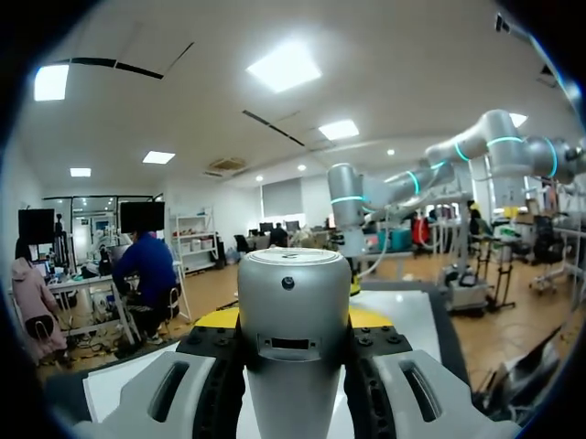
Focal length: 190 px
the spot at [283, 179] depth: 574.5 centimeters.
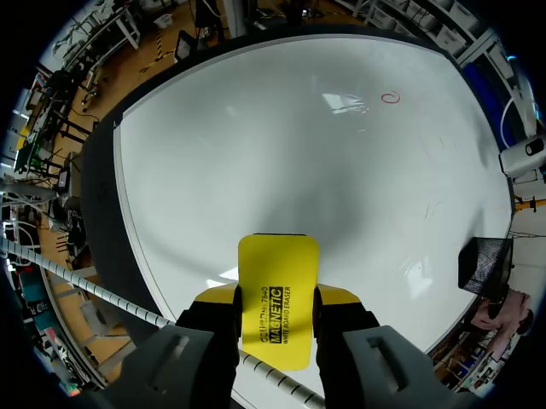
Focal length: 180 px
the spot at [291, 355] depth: 8.9 centimeters.
